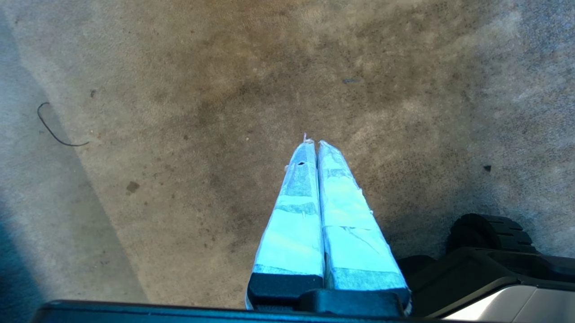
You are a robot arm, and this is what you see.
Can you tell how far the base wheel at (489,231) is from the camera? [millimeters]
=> 441 mm
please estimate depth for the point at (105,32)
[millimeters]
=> 482 mm
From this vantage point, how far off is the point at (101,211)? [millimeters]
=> 544 mm
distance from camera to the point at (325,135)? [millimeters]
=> 507 mm
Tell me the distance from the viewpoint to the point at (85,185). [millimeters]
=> 535 mm
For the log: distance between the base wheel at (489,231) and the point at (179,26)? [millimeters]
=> 591 mm
